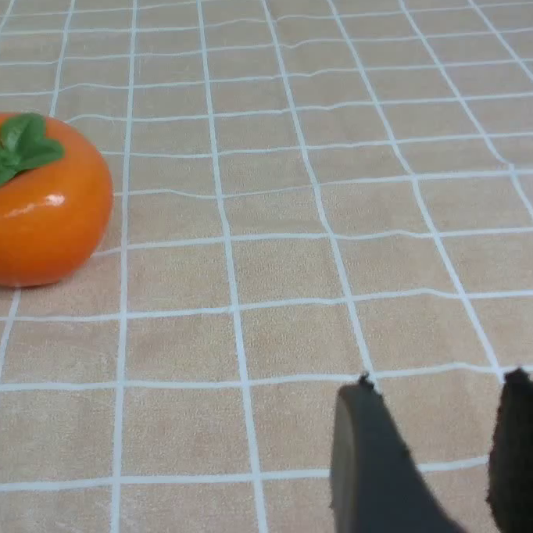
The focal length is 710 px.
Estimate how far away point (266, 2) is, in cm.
51.6
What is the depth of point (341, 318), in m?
0.29
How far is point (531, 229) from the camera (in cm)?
32.0
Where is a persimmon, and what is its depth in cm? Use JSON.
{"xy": [12, 197], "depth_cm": 28.0}
